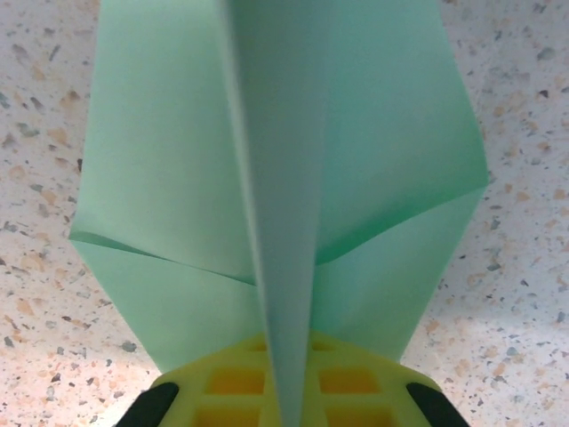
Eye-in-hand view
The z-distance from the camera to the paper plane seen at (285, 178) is 0.080 meters.
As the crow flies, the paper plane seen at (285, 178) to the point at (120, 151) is 0.038 meters.
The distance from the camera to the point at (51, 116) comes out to 0.075 meters.
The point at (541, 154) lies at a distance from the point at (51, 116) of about 0.112 meters.
